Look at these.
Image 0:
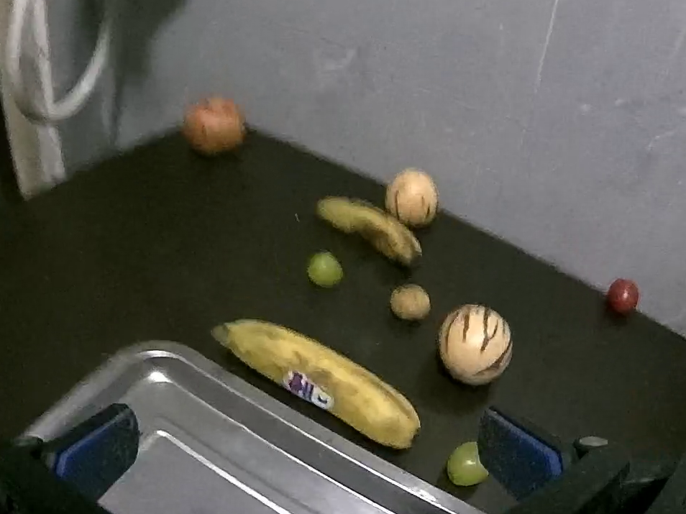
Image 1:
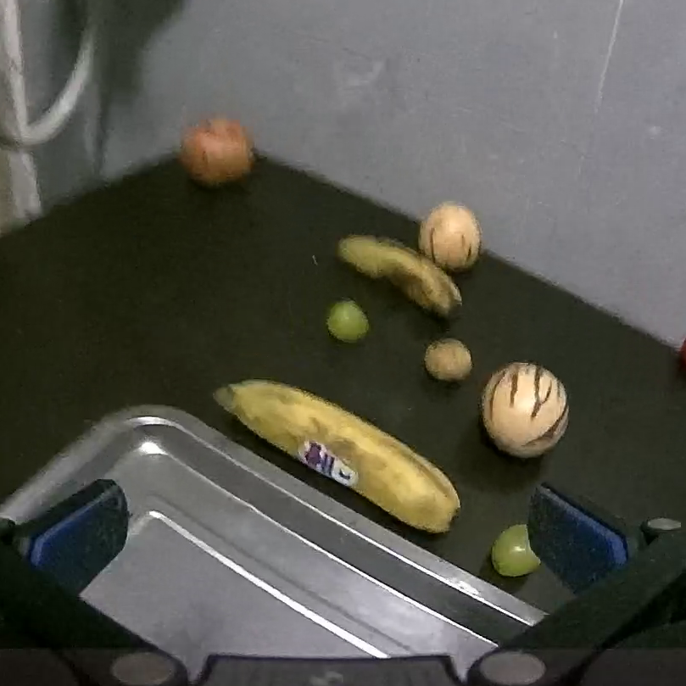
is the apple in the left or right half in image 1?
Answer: Left
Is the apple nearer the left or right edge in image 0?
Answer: Left
